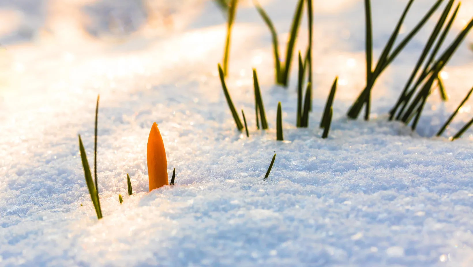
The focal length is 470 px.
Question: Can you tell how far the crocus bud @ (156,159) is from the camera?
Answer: 0.247 m.

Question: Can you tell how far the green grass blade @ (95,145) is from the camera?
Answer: 0.228 m.

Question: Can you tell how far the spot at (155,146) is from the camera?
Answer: 0.244 m.

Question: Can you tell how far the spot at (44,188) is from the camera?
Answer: 0.280 m.

